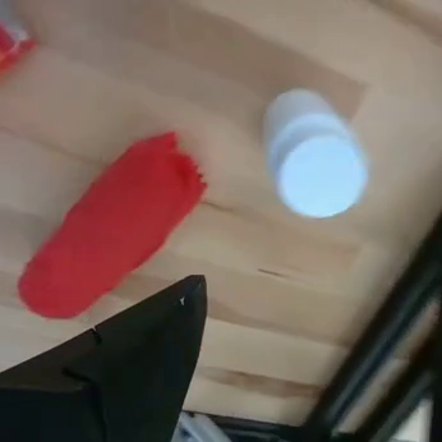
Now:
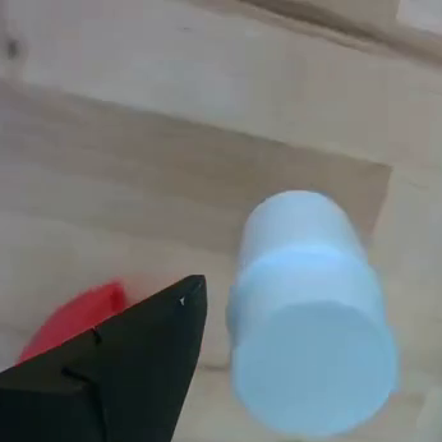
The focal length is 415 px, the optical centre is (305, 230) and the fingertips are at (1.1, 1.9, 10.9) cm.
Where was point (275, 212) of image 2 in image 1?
[296, 98]
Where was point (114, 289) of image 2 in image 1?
[171, 139]
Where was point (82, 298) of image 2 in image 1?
[147, 141]
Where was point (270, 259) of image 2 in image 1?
[299, 123]
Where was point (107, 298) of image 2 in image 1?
[166, 146]
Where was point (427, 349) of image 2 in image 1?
[368, 214]
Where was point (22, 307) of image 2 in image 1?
[96, 141]
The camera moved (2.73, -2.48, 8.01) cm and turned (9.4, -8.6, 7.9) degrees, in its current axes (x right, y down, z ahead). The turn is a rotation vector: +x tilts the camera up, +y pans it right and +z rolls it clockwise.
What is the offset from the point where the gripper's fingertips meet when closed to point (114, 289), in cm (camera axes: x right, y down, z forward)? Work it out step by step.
In image 1: (171, 139)
Lens distortion: small
With the camera's turn undone = (171, 139) rotated by (-9.4, 8.6, -7.9) degrees = (233, 224)
Parallax in x = 233 - 114 = 119 px
Pixels from centre = 233 - 305 = -72 px
Depth = (focal length * move right - pixels from centre * move ahead) / parallax = (415 * 2.73 - (-72) * 8.01) / 119 = (1132.95 - (-576.72)) / 119 = 1709.67 / 119 = 14.4 cm
Right of the camera = (x - centre x) * depth / focal length = (114 - 305) * 14.4 / 415 = -6.6 cm
Down from the camera = (y - centre y) * depth / focal length = (289 - 230) * 14.4 / 415 = 2.0 cm
Offset = (right, down, depth) - fingertips = (-6.6, 2.0, 14.4) - (1.1, 1.9, 10.9) = (-7.7, 0.1, 3.5) cm
Between the fingers? no
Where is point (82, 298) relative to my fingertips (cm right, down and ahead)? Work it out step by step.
In image 1: (147, 141)
Lens distortion: small
With the camera's turn undone = (147, 141) rotated by (-9.4, 8.6, -7.9) degrees = (212, 230)
Parallax in x = 212 - 82 = 130 px
Pixels from centre = 212 - 305 = -93 px
Depth = (focal length * move right - pixels from centre * move ahead) / parallax = (415 * 2.73 - (-93) * 8.01) / 130 = (1132.95 - (-744.93)) / 130 = 1877.88 / 130 = 14.4 cm
Right of the camera = (x - centre x) * depth / focal length = (82 - 305) * 14.4 / 415 = -7.7 cm
Down from the camera = (y - centre y) * depth / focal length = (298 - 230) * 14.4 / 415 = 2.4 cm
Offset = (right, down, depth) - fingertips = (-7.7, 2.4, 14.4) - (1.1, 1.9, 10.9) = (-8.8, 0.5, 3.5) cm
Between the fingers? no
